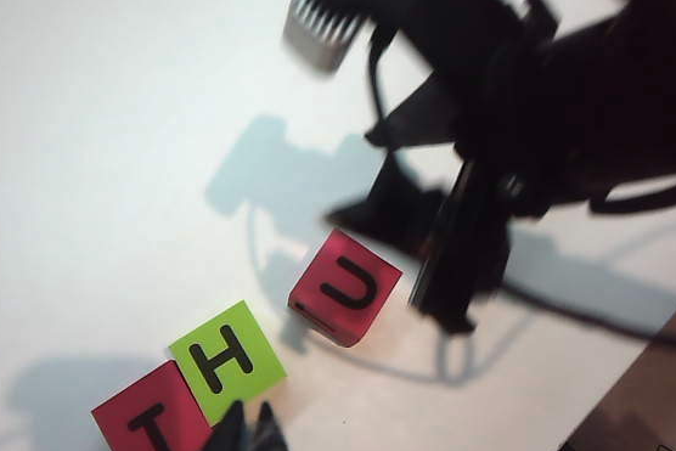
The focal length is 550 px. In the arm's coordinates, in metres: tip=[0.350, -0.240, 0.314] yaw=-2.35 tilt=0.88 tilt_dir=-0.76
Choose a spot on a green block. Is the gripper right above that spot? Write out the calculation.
Green block: at (226, 359)
Going straight down, the gripper lands at: (291, 423)
Gap right in the picture ≈ -0.037 m
Gap up in the picture ≈ 0.033 m
Picture right, in the arm's axes = (cos(yaw), sin(yaw)) = (cos(-2.35), sin(-2.35)) = (-0.703, -0.711)
Picture up, in the arm's axes = (-sin(yaw), cos(yaw)) = (0.711, -0.703)
Move = gap right × picture right + gap up × picture up = -0.037 × (-0.703, -0.711) + 0.033 × (0.711, -0.703) = (0.049, 0.003) m
Target = tip + move = (0.350, -0.240) + (0.049, 0.003) = (0.399, -0.237) m
Length of the move = √(0.049² + 0.003²) = 0.049 m
Lined up (within 0.02 m)? 0.049 ≥ 0.02, so no
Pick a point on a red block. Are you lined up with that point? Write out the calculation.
Red block: at (339, 293)
Going straight down, the gripper lands at: (291, 423)
Gap right in the picture ≈ 0.028 m
Gap up in the picture ≈ 0.071 m
Picture right, in the arm's axes = (cos(yaw), sin(yaw)) = (cos(-2.35), sin(-2.35)) = (-0.703, -0.711)
Picture up, in the arm's axes = (-sin(yaw), cos(yaw)) = (0.711, -0.703)
Move = gap right × picture right + gap up × picture up = 0.028 × (-0.703, -0.711) + 0.071 × (0.711, -0.703) = (0.031, -0.070) m
Target = tip + move = (0.350, -0.240) + (0.031, -0.070) = (0.381, -0.310) m
Length of the move = √(0.031² + (-0.070)²) = 0.077 m
Lined up (within 0.02 m)? 0.077 ≥ 0.02, so no
